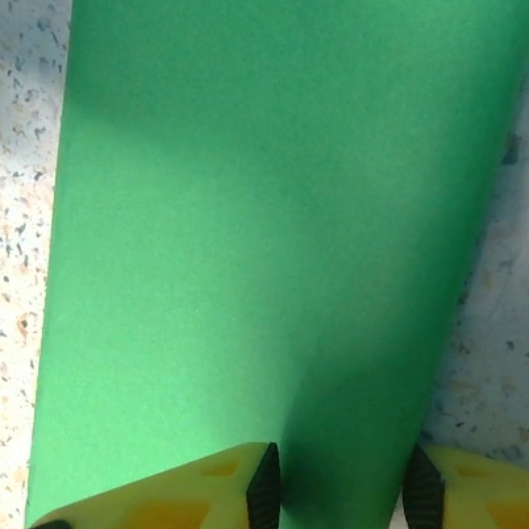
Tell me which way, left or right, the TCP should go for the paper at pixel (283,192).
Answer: Left
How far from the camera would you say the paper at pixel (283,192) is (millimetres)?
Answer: Approx. 92 millimeters
